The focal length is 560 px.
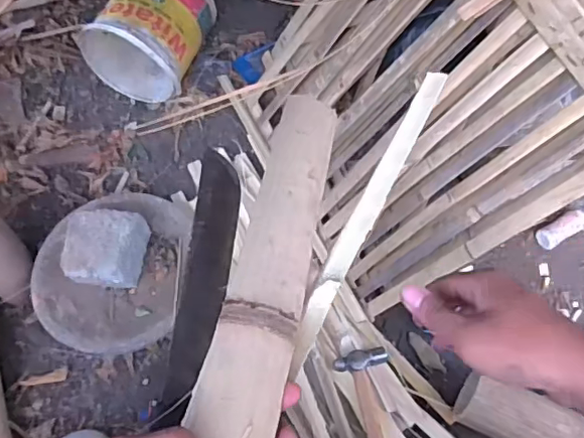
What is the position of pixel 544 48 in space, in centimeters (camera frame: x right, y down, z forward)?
(29.0, -19.6, 62.3)

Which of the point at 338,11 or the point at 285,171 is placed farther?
the point at 338,11

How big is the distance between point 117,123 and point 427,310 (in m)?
0.815

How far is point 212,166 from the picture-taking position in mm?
517

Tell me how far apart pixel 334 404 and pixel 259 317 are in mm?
486

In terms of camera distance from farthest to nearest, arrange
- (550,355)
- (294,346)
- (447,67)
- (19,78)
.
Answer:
1. (19,78)
2. (447,67)
3. (294,346)
4. (550,355)

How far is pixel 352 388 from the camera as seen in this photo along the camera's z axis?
0.813 meters

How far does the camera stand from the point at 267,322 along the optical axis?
37.2 centimetres

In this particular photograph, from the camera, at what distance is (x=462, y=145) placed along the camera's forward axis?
719 millimetres

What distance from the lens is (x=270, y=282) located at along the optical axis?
0.397 meters

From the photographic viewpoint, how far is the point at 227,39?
112.0 centimetres

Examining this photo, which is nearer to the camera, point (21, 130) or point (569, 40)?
point (569, 40)

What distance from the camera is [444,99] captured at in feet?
2.376

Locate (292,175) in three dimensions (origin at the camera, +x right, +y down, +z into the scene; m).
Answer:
(0.001, -0.036, 0.468)

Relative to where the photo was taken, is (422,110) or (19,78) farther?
(19,78)

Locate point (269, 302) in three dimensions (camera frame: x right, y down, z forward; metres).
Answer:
(-0.015, 0.056, 0.384)

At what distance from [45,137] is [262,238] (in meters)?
0.753

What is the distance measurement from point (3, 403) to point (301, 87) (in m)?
0.640

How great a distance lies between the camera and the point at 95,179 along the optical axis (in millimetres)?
994

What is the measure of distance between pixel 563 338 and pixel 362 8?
2.031ft

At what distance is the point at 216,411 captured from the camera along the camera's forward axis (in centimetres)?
33.3

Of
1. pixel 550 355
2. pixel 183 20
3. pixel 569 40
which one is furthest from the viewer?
pixel 183 20

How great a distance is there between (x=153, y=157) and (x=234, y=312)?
2.310ft
